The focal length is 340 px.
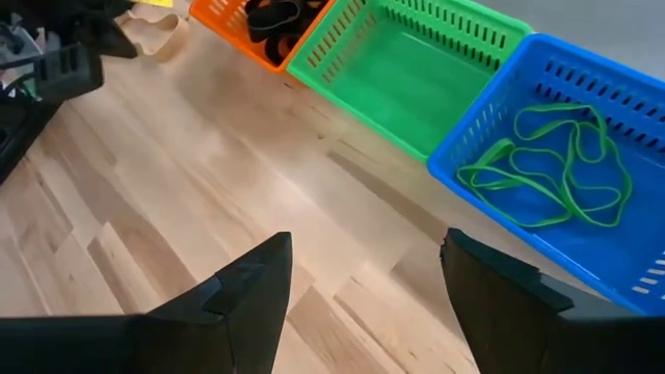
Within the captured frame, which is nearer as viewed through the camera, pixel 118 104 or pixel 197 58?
pixel 197 58

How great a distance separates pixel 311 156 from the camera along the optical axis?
1.053 feet

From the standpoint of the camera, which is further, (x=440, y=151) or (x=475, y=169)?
(x=475, y=169)

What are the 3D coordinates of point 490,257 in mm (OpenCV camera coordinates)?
(38, 17, 84)

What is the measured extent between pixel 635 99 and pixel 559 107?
1.81 inches

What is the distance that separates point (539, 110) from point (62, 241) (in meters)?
0.54

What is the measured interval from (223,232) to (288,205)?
0.246 ft

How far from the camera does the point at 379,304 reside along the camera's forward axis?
269 mm

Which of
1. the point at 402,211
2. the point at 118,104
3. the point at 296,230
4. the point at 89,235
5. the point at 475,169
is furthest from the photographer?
the point at 118,104

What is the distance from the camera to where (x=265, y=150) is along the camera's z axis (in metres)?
0.34

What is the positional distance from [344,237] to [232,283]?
223 millimetres

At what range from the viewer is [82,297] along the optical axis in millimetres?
385

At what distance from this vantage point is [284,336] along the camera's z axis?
0.952 ft

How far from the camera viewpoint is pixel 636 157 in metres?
0.23

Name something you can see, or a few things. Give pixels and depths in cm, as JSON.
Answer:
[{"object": "blue basket", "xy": [582, 165], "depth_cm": 23.6}]

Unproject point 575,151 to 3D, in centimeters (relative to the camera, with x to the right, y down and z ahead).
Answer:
(16.8, -2.7, 23.9)

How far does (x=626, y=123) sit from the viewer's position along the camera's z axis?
218mm

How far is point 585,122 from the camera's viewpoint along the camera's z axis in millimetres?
238
